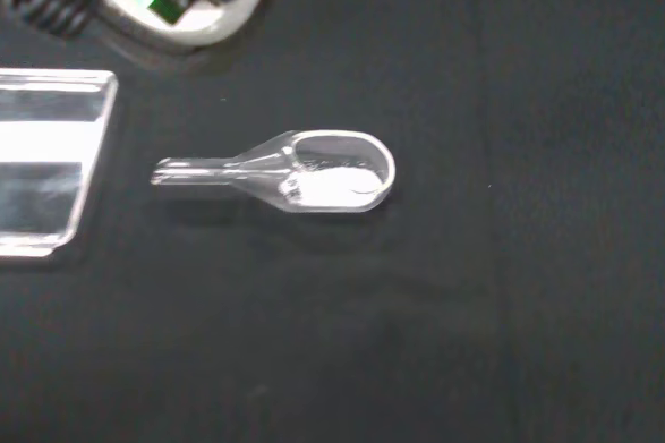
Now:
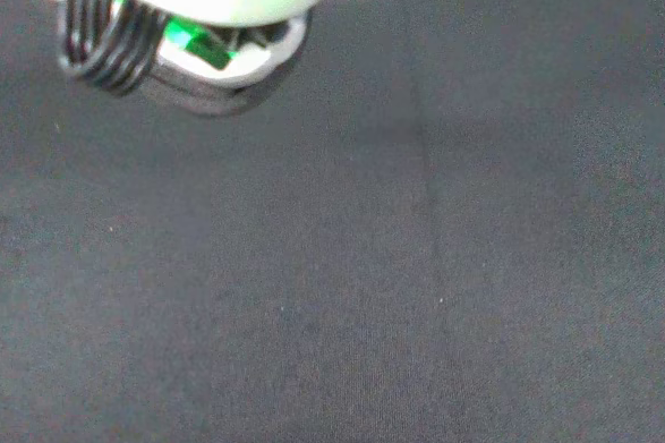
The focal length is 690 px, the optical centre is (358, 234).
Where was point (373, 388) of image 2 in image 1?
[437, 246]
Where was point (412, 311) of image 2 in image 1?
[467, 189]
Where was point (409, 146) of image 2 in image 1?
[467, 44]
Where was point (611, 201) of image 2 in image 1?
[626, 111]
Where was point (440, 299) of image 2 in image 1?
[488, 182]
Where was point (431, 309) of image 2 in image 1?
[481, 190]
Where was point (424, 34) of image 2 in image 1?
out of view
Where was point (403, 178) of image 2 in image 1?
[462, 74]
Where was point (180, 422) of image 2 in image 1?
[296, 259]
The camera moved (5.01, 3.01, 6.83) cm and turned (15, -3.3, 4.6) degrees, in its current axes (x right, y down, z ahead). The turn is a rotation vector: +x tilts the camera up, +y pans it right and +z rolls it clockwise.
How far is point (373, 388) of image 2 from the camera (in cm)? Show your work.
In image 1: (437, 246)
Lens distortion: small
With the camera's turn undone = (437, 246) rotated by (-15, 3.3, -4.6) degrees = (490, 424)
Shift in x = 490 - 373 = 117 px
Pixels from centre = 490 - 358 = 132 px
Depth = (focal length × move right - pixels from centre × move ahead) / shift = (690 × 5.01 - 132 × 6.83) / 117 = (3456.9 - 901.56) / 117 = 2555.34 / 117 = 21.8 cm
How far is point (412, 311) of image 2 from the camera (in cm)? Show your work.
In image 1: (467, 189)
Lens distortion: small
With the camera's turn undone = (467, 189) rotated by (-15, 3.3, -4.6) degrees = (514, 361)
Shift in x = 514 - 412 = 102 px
Pixels from centre = 514 - 358 = 156 px
Depth = (focal length × move right - pixels from centre × move ahead) / shift = (690 × 5.01 - 156 × 6.83) / 102 = (3456.9 - 1065.48) / 102 = 2391.42 / 102 = 23.4 cm
